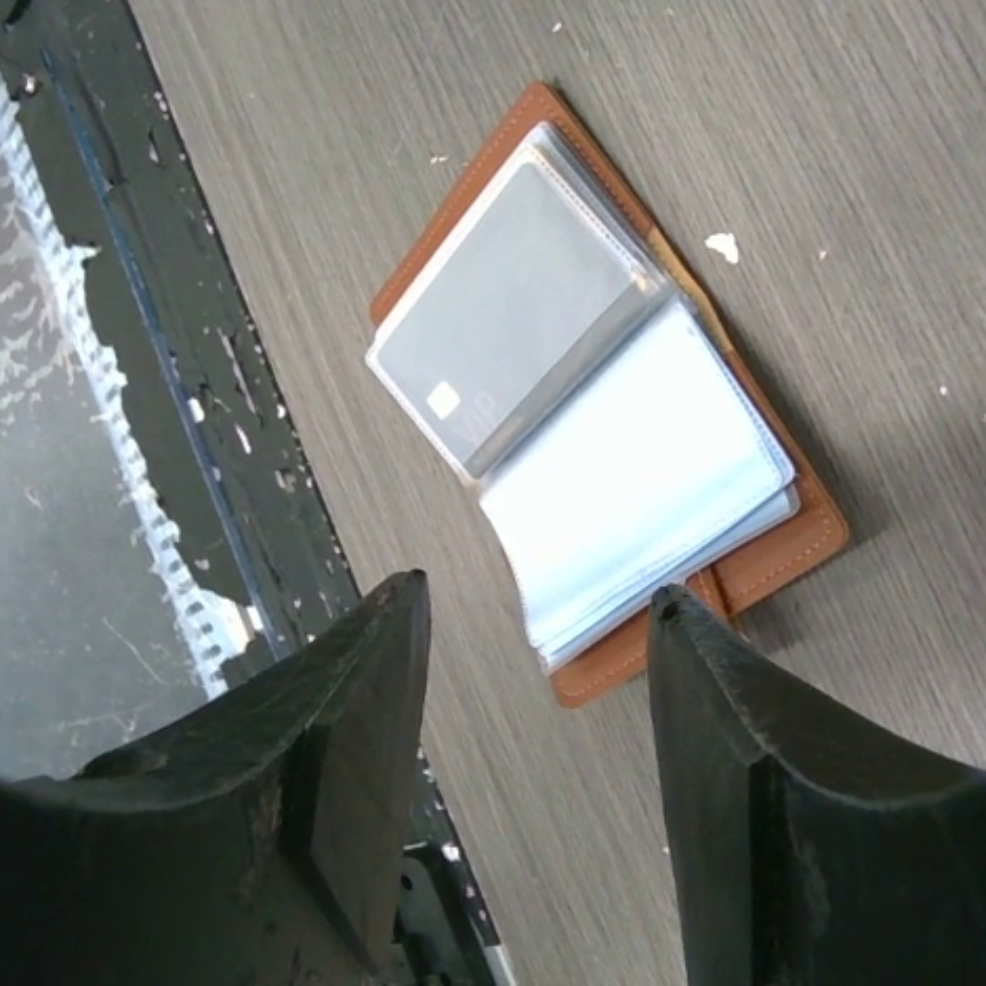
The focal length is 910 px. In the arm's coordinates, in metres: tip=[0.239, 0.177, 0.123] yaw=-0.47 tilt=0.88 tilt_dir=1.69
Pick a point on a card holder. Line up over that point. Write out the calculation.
Card holder: at (802, 543)
Going straight down, the gripper lands at: (746, 512)
Error right in the image ≈ 0.012 m
Error up in the image ≈ -0.008 m
Image right, in the arm's axes = (cos(yaw), sin(yaw)) = (cos(-0.47), sin(-0.47)) = (0.892, -0.453)
Image up, in the arm's axes = (-sin(yaw), cos(yaw)) = (0.453, 0.892)
Move = error right × image right + error up × image up = 0.012 × (0.892, -0.453) + (-0.008) × (0.453, 0.892) = (0.007, -0.013) m
Goal = tip + move = (0.239, 0.177) + (0.007, -0.013) = (0.246, 0.164) m
Length of the move = √(0.007² + (-0.013)²) = 0.015 m
Lined up already (within 0.02 m)? 0.015 < 0.02, so yes
